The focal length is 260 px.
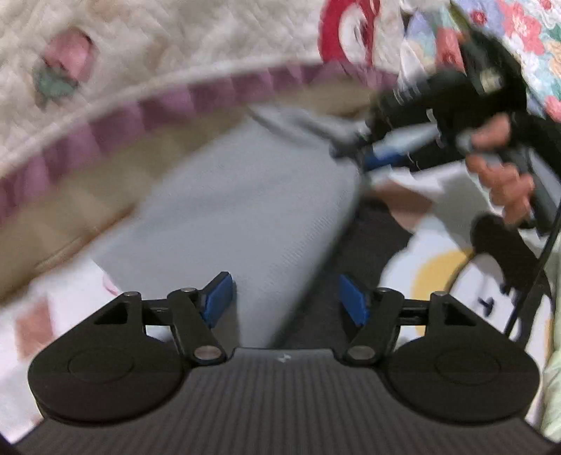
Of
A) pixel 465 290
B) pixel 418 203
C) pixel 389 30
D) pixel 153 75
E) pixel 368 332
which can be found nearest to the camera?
pixel 368 332

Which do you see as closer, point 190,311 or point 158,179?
point 190,311

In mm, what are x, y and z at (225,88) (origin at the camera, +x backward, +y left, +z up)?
(-274, 68, 157)

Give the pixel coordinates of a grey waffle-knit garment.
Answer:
(238, 210)

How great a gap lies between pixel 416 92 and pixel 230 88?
0.683ft

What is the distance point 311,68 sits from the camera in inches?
13.26

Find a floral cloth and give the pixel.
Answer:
(518, 41)

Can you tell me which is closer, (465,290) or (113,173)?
(465,290)

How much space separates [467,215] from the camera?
0.25 meters

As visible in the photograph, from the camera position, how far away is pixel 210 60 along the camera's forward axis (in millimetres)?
244

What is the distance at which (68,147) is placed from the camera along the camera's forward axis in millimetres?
186

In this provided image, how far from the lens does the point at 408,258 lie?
211 millimetres

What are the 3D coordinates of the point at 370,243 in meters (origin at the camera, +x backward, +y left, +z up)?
(-0.227, -0.077, -0.019)

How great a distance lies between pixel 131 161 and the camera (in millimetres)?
246

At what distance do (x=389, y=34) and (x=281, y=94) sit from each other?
0.30 metres

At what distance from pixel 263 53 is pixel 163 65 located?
5.05 inches

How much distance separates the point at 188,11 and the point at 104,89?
0.386ft

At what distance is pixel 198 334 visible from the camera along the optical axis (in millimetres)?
70

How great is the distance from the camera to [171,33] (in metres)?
0.20
